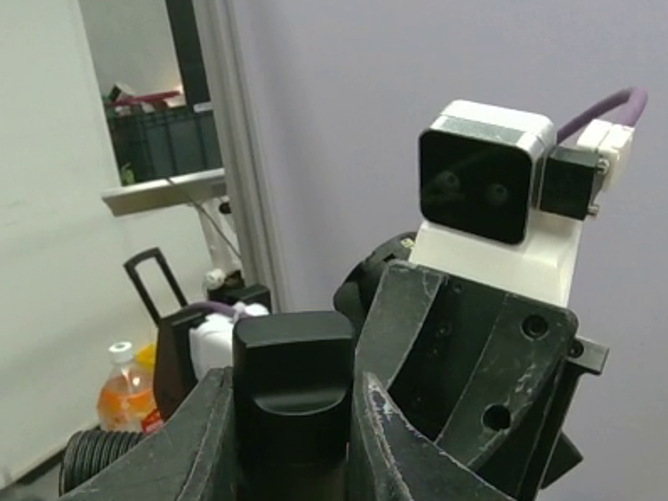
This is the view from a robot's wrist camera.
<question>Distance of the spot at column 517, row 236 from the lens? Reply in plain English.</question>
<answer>The distance between the lens and the spot at column 517, row 236 is 239 millimetres.</answer>
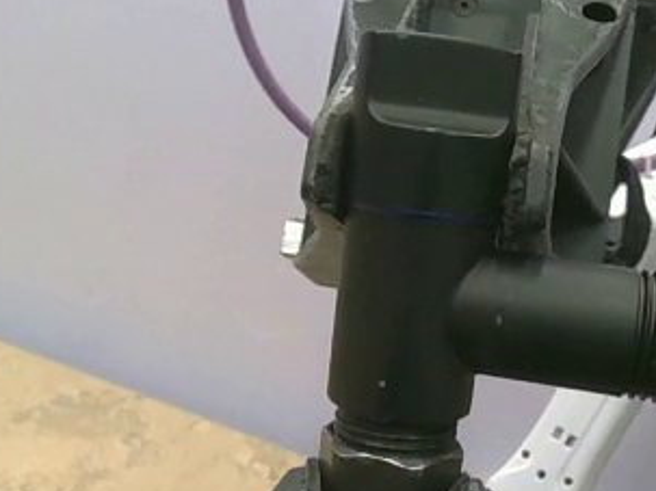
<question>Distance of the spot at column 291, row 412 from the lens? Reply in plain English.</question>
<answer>The distance between the lens and the spot at column 291, row 412 is 892 millimetres.</answer>
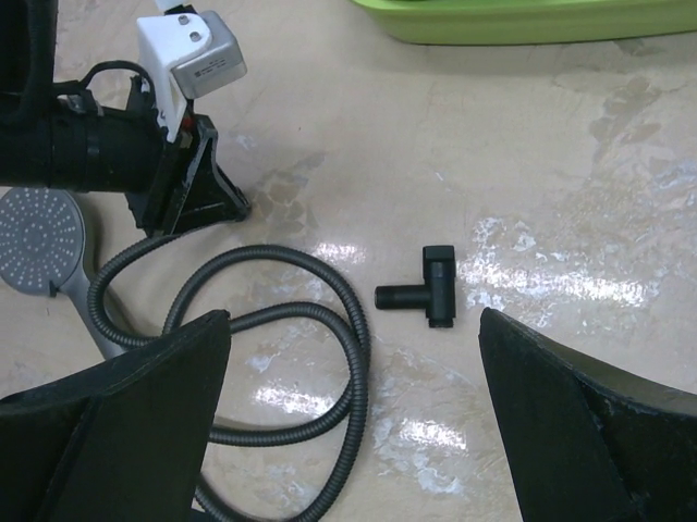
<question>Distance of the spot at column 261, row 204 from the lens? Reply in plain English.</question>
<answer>The distance between the lens and the spot at column 261, row 204 is 402 millimetres.</answer>
